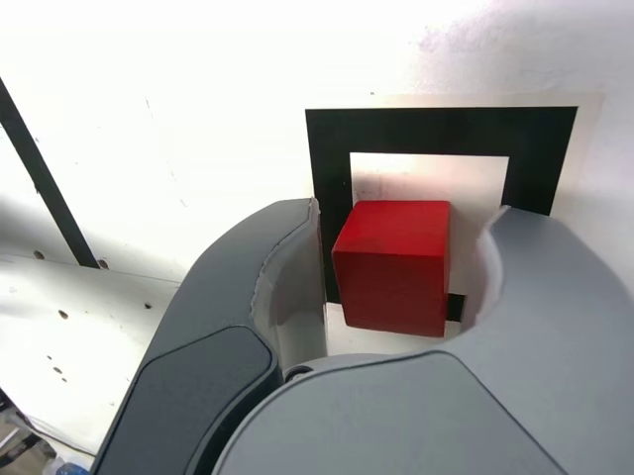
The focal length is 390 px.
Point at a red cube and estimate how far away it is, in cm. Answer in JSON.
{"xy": [390, 251], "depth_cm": 13.9}
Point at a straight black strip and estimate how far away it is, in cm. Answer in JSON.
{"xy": [53, 205], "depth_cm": 25.0}
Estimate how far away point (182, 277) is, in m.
0.25
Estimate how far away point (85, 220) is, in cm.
24.7
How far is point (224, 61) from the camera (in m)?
0.16
